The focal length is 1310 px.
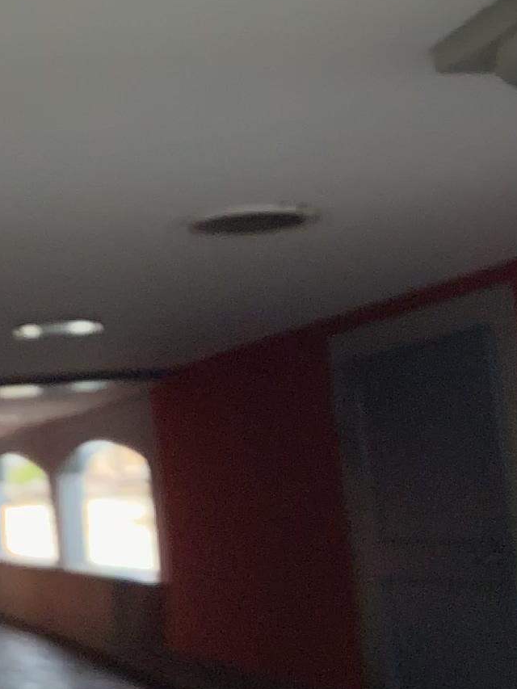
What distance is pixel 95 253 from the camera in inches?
157

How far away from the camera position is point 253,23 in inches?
79.1

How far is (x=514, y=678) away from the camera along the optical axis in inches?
202

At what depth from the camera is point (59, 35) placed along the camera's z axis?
199cm

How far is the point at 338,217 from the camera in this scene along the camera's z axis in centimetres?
372

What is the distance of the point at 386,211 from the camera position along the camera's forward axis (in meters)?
3.67
